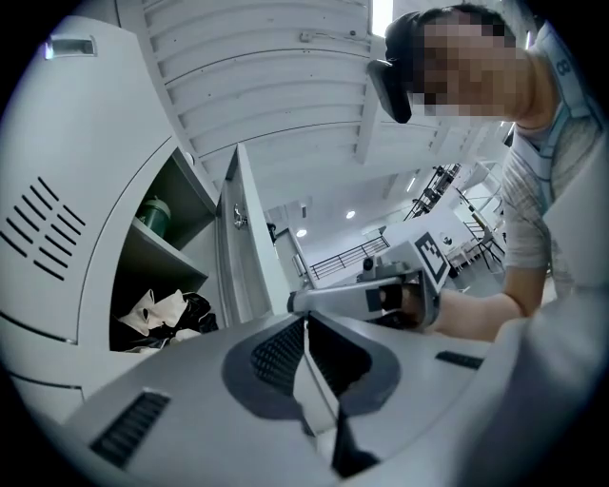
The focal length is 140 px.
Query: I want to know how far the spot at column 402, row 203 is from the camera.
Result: about 6.501 meters
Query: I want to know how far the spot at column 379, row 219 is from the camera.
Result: about 7.193 meters
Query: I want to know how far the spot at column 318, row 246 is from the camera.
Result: about 6.948 meters
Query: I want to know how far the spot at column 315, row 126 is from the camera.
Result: about 1.227 meters
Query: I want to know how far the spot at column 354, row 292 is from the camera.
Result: about 0.117 meters
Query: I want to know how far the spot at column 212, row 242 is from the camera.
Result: about 0.404 meters
